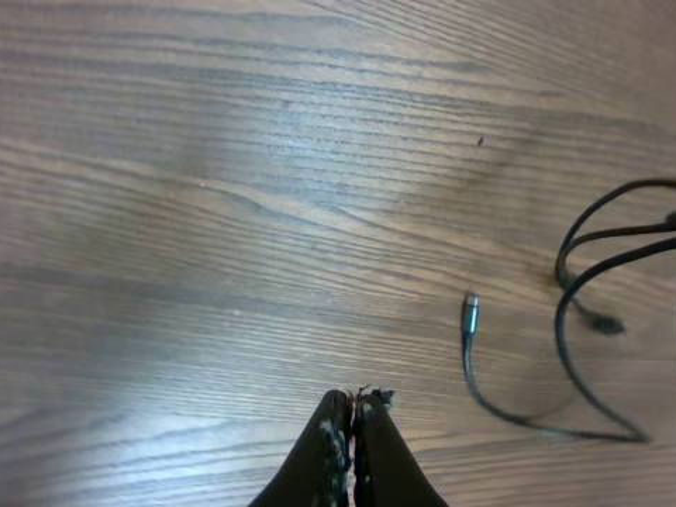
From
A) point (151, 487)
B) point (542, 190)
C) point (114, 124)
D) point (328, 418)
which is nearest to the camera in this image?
point (328, 418)

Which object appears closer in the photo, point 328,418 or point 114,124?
point 328,418

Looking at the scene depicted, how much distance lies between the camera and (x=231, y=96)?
288 millimetres

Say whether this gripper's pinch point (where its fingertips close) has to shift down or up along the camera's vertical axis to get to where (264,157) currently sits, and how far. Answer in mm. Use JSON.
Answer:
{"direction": "up", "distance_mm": 96}

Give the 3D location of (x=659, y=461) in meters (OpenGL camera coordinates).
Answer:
(0.321, -0.207, -0.438)

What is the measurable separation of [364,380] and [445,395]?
0.237ft

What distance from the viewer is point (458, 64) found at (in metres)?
0.317

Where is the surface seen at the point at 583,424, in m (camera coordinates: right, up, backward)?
(0.225, -0.157, -0.406)

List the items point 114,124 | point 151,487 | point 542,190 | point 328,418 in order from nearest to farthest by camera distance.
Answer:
1. point 328,418
2. point 114,124
3. point 151,487
4. point 542,190

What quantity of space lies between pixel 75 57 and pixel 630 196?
413mm

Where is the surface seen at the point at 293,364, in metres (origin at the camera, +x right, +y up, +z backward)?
(-0.031, -0.080, -0.331)

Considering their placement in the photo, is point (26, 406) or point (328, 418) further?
point (26, 406)

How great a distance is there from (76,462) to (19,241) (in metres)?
0.151

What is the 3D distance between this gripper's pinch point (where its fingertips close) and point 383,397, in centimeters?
27.1

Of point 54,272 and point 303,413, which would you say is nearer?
point 54,272

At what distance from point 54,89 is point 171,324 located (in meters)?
0.155

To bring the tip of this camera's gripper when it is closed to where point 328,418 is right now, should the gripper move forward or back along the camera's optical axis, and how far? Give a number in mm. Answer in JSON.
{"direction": "back", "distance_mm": 17}

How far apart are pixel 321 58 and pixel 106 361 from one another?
9.47 inches

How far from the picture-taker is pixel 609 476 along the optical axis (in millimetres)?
426

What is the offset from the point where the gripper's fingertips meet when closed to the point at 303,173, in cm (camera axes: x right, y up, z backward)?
(-2.6, 8.7, -21.2)

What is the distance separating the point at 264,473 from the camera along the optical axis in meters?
0.343

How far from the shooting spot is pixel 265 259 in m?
0.313

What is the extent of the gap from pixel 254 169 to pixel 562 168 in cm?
23.6

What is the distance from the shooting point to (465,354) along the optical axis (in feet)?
1.189

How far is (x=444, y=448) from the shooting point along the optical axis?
1.234 feet

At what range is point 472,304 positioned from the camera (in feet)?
1.162

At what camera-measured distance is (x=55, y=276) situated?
0.286 meters
